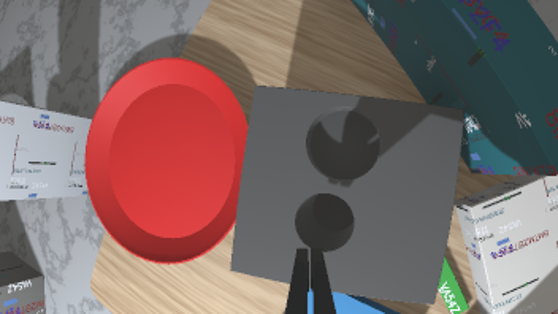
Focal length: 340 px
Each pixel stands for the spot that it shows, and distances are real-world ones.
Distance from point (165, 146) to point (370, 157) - 19.2cm
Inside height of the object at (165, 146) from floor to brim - 1.6cm
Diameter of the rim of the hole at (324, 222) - 3.6cm
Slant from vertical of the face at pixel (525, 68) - 90°
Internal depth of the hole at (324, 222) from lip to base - 7.1cm
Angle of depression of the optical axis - 75°
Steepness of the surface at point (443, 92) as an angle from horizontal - 90°
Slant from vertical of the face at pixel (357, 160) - 90°
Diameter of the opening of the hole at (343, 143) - 4.6cm
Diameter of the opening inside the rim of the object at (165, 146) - 18.6cm
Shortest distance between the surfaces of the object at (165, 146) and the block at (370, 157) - 1.1cm
